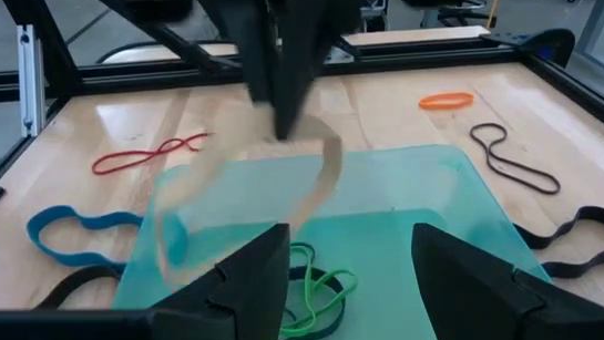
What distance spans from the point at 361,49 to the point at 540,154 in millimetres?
326

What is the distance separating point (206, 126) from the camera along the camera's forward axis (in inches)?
18.54

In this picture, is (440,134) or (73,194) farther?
(440,134)

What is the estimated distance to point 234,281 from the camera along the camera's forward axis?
0.224 feet

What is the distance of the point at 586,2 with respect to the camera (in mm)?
3301

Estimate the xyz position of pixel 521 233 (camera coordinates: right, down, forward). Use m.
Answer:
(0.186, 0.054, 0.295)

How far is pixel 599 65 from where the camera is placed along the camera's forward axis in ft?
7.848

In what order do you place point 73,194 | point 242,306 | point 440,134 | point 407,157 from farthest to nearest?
point 440,134 > point 73,194 > point 407,157 > point 242,306

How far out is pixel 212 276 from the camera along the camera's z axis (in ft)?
0.233

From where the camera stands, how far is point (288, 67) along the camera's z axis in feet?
0.487

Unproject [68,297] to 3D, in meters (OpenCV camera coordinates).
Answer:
(-0.183, 0.100, 0.284)

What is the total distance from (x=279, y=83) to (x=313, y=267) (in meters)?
0.176

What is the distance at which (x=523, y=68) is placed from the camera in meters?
0.561

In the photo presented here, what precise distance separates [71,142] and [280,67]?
41.9cm

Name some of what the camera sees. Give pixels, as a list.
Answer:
- green rubber band (314, 290)
- tan rubber band (314, 174)

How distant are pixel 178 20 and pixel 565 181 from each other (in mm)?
382

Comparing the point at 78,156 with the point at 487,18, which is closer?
the point at 78,156

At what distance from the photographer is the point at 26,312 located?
0.118ft
